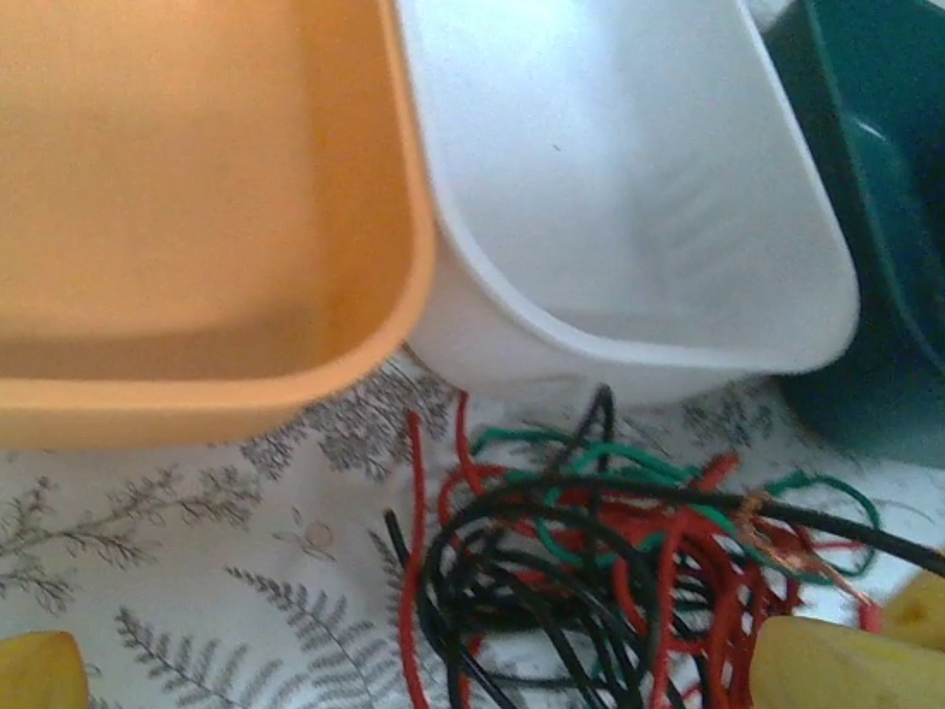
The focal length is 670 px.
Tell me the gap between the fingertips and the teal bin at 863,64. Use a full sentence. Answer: The separation between the fingertips and the teal bin at 863,64 measures 43.2 cm.
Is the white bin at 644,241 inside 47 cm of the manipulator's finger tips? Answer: Yes.
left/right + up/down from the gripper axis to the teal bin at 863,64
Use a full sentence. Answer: The alignment correction needed for the teal bin at 863,64 in the gripper frame is 24.9 cm right and 8.5 cm up.
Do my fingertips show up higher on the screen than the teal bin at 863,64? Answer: No.
